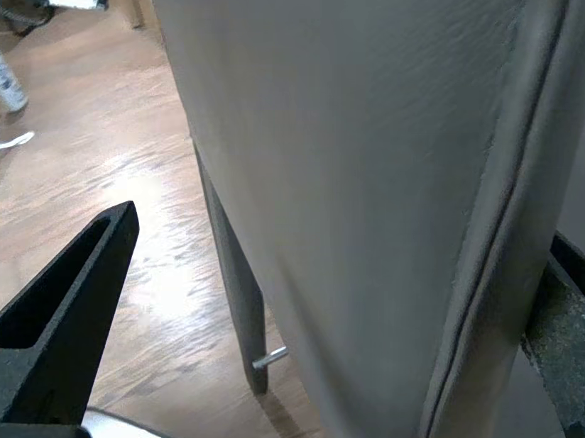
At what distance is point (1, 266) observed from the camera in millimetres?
1066

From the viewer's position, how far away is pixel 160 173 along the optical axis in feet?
4.093

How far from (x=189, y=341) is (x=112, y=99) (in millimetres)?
1016

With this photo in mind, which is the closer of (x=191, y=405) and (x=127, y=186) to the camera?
(x=191, y=405)

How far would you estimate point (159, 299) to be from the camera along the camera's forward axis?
0.957m

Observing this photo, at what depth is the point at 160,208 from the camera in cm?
115.0

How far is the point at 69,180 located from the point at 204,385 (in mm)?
768

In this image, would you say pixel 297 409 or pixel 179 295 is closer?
pixel 297 409

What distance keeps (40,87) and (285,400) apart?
1500mm

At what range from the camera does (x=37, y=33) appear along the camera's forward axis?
2.015 metres

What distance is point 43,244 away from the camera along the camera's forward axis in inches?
43.39

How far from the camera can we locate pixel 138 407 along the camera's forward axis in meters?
0.801

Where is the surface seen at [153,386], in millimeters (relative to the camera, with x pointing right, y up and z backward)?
(-255, -308, -823)

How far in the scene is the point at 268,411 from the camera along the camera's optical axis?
767 mm

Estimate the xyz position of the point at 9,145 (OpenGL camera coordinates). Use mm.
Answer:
(-892, 231, -1415)

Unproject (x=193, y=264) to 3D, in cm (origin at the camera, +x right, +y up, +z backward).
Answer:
(-22.0, -10.2, -100.9)

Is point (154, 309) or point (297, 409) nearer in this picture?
point (297, 409)

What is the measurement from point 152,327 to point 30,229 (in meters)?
0.490

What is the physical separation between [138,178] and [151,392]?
0.625 metres

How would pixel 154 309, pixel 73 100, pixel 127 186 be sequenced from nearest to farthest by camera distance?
1. pixel 154 309
2. pixel 127 186
3. pixel 73 100

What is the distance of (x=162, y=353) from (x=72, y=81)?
124.9cm

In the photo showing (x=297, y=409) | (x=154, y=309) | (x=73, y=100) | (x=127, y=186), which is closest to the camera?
(x=297, y=409)

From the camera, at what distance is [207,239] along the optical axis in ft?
3.469
